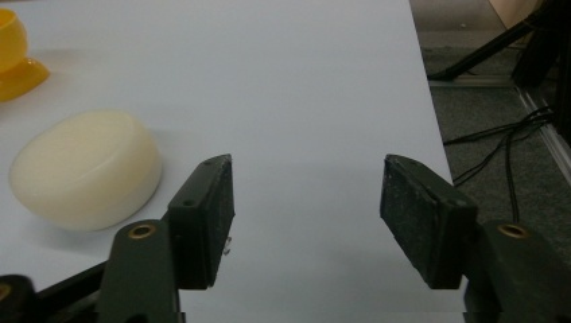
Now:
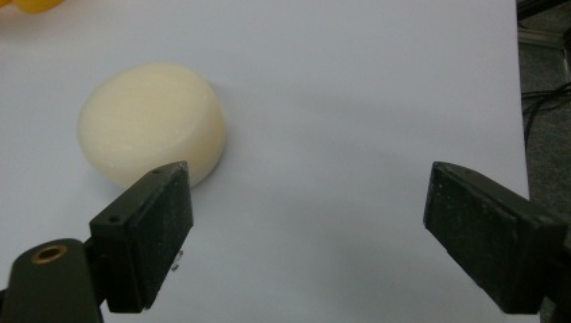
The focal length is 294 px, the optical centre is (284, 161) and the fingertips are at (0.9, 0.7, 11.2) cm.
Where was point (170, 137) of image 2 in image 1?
[93, 163]
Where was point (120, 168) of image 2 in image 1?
[42, 196]
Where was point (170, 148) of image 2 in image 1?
[92, 173]
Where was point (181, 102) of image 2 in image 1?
[107, 135]
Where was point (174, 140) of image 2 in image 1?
[97, 166]
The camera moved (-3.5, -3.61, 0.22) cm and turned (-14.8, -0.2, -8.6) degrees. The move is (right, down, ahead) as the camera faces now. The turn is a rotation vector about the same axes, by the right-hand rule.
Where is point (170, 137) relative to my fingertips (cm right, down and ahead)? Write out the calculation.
Same point in image 1: (93, 163)
Lens distortion: small
Without the rotation = (93, 163) rotated by (14.8, 0.2, 8.6) degrees = (94, 55)
Parallax in y = 55 - 137 = -82 px
Pixels from centre = 55 - 161 = -106 px
Depth = (focal length · move down - pixels from centre · move ahead) / parallax = (294 · (-3.61) - (-106) · 0.22) / (-82) = (-1061.34 - (-23.32)) / (-82) = -1038.02 / (-82) = 12.7 cm
Right of the camera = (x - centre x) · depth / focal length = (170 - 284) · 12.7 / 294 = -4.9 cm
Down from the camera = (y - centre y) · depth / focal length = (137 - 161) · 12.7 / 294 = -1.0 cm
From the fingertips = (right, down, depth) - fingertips = (-4.9, -1.0, 12.7) - (0.9, 0.7, 11.2) = (-5.8, -1.7, 1.5) cm
If I closed now, would that point be between the fingertips? no
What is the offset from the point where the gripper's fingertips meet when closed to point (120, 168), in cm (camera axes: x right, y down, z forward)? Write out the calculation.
Same point in image 1: (42, 196)
Lens distortion: small
Without the rotation = (42, 196) rotated by (14.8, 0.2, 8.6) degrees = (42, 83)
Parallax in y = 83 - 168 = -85 px
Pixels from centre = 83 - 161 = -78 px
Depth = (focal length · move down - pixels from centre · move ahead) / parallax = (294 · (-3.61) - (-78) · 0.22) / (-85) = (-1061.34 - (-17.16)) / (-85) = -1044.18 / (-85) = 12.3 cm
Right of the camera = (x - centre x) · depth / focal length = (120 - 284) · 12.3 / 294 = -6.9 cm
Down from the camera = (y - centre y) · depth / focal length = (168 - 161) · 12.3 / 294 = 0.3 cm
From the fingertips = (right, down, depth) - fingertips = (-6.9, 0.3, 12.3) - (0.9, 0.7, 11.2) = (-7.8, -0.4, 1.1) cm
If I closed now, would that point be between the fingertips? no
